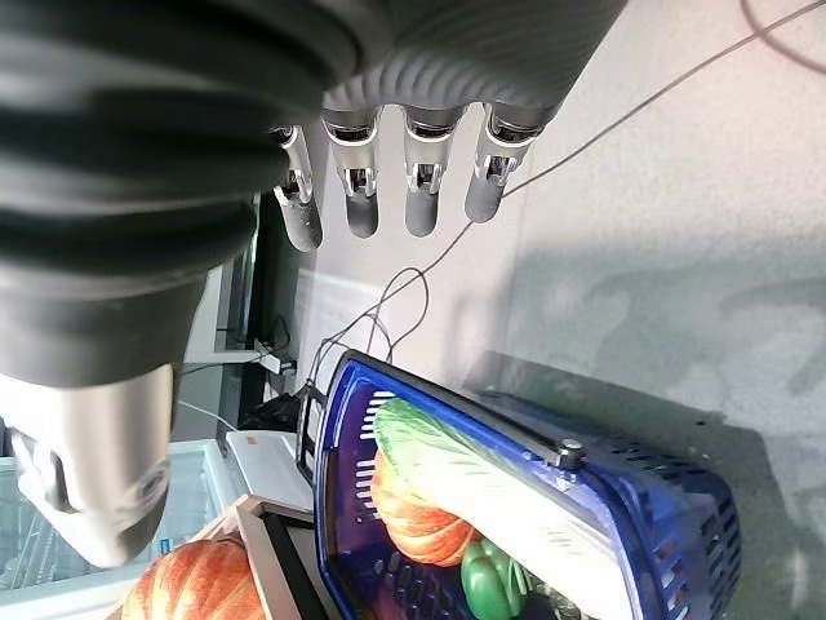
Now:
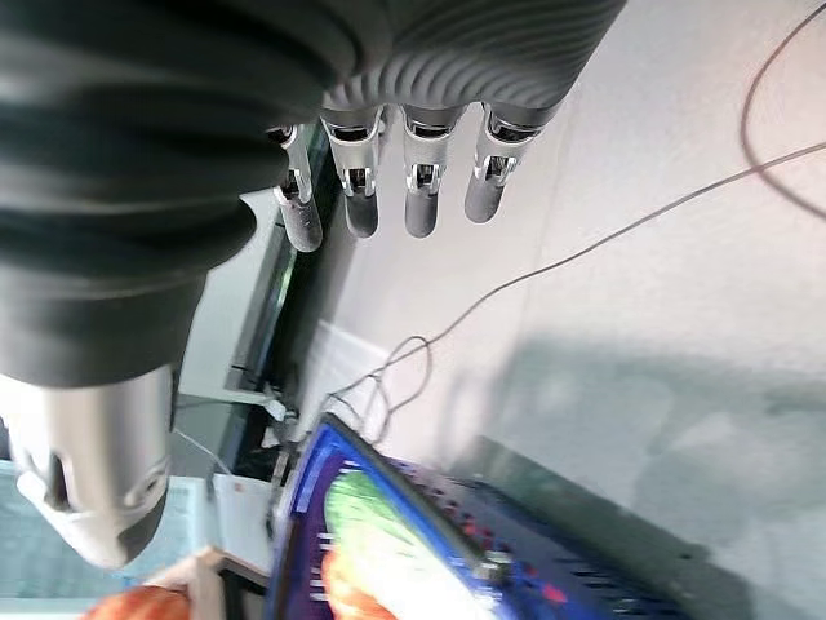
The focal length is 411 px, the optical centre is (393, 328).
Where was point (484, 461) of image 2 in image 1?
[496, 374]
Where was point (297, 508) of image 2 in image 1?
[330, 443]
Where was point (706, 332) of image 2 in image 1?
[714, 212]
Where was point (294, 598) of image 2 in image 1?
[339, 523]
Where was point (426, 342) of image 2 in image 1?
[420, 272]
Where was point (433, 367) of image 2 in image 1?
[430, 295]
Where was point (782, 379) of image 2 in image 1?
[792, 246]
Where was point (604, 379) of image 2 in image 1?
[612, 275]
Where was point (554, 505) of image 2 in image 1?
[571, 403]
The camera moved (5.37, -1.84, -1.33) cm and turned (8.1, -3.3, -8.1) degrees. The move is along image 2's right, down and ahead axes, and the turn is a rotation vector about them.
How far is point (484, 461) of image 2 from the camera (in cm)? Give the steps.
Same point in image 1: (496, 374)
Lens distortion: small
With the camera's turn undone = (496, 374) rotated by (-8.1, 3.3, 8.1) degrees = (513, 452)
Parallax in x = 513 - 484 = 29 px
Pixels from centre = 513 - 393 = 120 px
Depth = (focal length × move right - pixels from centre × move ahead) / parallax = (411 × 5.37 - 120 × (-1.33)) / 29 = (2207.07 - (-159.6)) / 29 = 2366.67 / 29 = 81.6 cm
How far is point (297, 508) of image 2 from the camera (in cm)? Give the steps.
Same point in image 1: (330, 443)
Lens distortion: small
With the camera's turn undone = (330, 443) rotated by (-8.1, 3.3, 8.1) degrees = (331, 498)
Parallax in x = 331 - 297 = 34 px
Pixels from centre = 331 - 393 = -62 px
Depth = (focal length × move right - pixels from centre × move ahead) / parallax = (411 × 5.37 - (-62) × (-1.33)) / 34 = (2207.07 - 82.46) / 34 = 2124.61 / 34 = 62.5 cm
